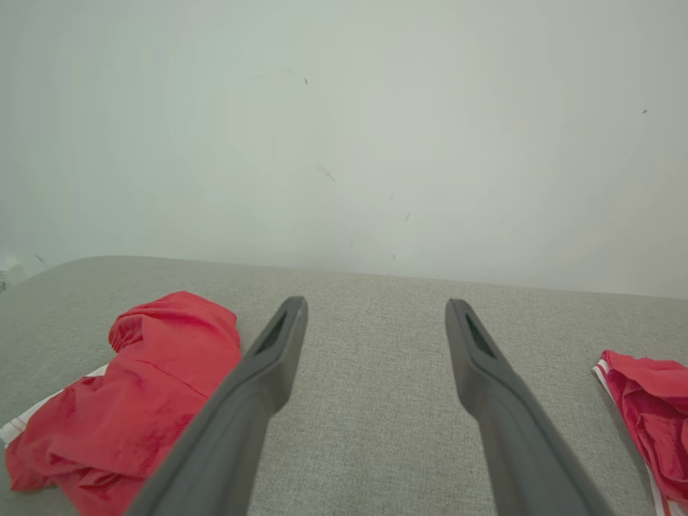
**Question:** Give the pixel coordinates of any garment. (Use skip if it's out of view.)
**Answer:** <131, 402>

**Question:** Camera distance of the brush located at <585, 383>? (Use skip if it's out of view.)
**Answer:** skip

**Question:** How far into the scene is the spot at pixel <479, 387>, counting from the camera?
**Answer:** The camera is 3.0 inches from the spot at pixel <479, 387>.

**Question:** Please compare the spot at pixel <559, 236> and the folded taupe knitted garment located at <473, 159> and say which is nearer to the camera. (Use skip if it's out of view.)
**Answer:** skip

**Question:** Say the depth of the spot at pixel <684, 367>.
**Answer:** I'd say 9.9 inches.

